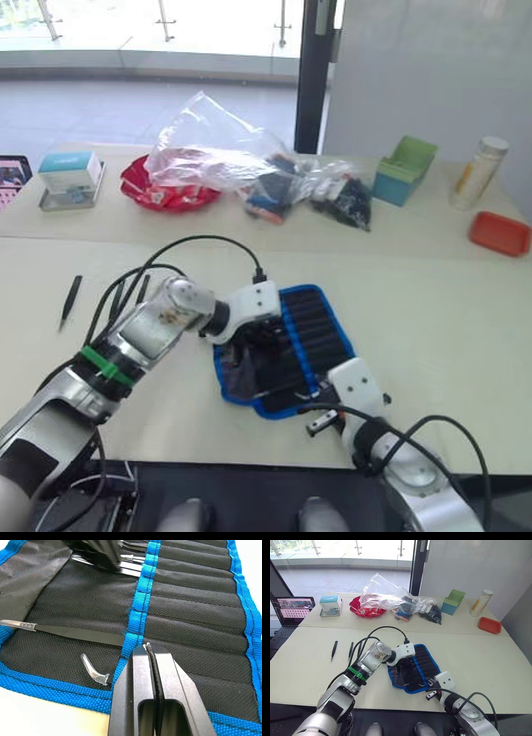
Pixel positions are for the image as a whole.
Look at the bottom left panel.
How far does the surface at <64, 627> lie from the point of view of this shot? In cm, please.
Its depth is about 11.7 cm.
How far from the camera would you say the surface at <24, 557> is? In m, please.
It's about 0.156 m away.
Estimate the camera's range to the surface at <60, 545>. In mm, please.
Estimated at 164 mm.
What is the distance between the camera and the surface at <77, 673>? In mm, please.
It's about 101 mm away.
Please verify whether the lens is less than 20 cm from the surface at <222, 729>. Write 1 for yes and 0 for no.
1
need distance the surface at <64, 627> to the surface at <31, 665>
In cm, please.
About 3.2 cm apart.
